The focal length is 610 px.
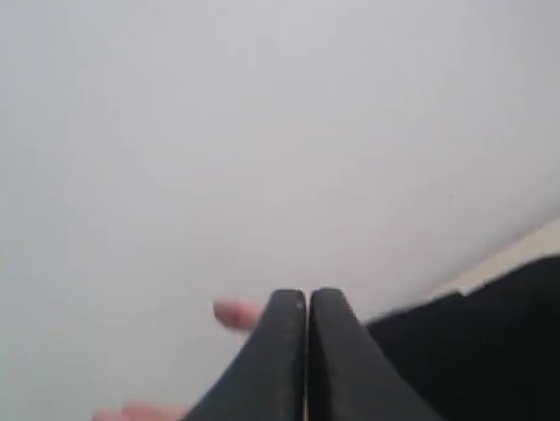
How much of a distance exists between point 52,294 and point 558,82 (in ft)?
1.774

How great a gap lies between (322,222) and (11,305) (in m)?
0.310

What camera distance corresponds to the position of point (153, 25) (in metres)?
0.534

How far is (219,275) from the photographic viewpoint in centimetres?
62.8

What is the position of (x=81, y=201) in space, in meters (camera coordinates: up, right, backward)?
(0.009, -0.185, -0.583)

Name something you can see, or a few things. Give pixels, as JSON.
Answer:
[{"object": "black sleeve", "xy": [530, 361]}]

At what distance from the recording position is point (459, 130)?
60.6 cm

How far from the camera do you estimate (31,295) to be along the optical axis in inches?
24.07

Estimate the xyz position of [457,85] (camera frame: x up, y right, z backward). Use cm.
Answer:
(12.3, 17.5, -59.1)

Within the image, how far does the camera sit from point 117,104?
555 mm

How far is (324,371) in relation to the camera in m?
0.091

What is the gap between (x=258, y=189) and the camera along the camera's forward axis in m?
0.602

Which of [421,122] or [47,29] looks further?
[421,122]

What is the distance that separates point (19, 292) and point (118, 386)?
0.142 metres

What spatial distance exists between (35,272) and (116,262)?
7.4 cm

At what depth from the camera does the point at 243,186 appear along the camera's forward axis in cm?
59.8

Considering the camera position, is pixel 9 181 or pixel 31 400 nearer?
pixel 9 181
